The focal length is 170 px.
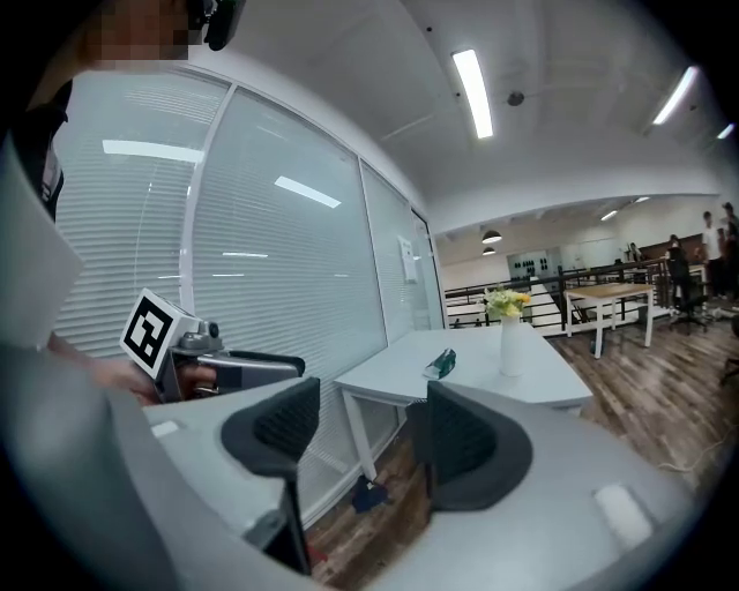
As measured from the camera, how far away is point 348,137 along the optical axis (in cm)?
132.0

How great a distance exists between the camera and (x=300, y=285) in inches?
30.85

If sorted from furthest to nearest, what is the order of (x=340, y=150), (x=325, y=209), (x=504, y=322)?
(x=340, y=150), (x=325, y=209), (x=504, y=322)

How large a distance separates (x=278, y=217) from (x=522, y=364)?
47.50 inches

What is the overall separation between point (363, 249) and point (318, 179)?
0.56 meters

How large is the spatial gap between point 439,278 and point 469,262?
6.738ft

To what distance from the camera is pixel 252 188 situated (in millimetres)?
617

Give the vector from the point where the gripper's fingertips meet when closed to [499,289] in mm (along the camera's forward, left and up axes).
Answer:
(451, -482, 78)

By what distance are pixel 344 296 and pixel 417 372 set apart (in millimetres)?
573

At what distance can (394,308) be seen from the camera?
4.819 ft

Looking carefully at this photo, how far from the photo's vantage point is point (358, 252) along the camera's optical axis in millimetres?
1186

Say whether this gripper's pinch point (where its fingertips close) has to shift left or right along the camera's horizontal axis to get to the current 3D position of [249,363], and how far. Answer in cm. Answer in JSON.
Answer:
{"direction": "left", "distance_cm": 10.1}

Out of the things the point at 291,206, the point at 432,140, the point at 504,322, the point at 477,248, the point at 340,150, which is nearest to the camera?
the point at 504,322

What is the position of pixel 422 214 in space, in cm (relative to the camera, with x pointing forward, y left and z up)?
(279.0, -88.8, 141.9)

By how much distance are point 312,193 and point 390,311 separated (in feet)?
3.35

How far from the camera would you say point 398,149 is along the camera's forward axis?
237.4 cm

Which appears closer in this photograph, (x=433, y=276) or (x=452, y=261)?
(x=433, y=276)

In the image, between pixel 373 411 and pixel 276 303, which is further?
pixel 373 411

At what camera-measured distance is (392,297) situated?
1461 millimetres

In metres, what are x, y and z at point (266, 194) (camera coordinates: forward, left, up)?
(0.672, 0.488, 0.473)

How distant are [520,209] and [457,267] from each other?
2.45 meters

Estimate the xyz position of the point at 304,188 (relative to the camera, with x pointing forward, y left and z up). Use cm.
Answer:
(86.2, 37.8, 60.9)

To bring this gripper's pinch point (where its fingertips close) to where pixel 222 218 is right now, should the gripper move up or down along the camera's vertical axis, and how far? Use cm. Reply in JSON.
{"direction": "up", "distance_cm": 34.9}

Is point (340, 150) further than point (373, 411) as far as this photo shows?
Yes

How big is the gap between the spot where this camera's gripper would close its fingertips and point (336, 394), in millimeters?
891

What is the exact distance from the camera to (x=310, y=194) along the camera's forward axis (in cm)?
89.0

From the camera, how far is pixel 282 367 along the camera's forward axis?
145 millimetres
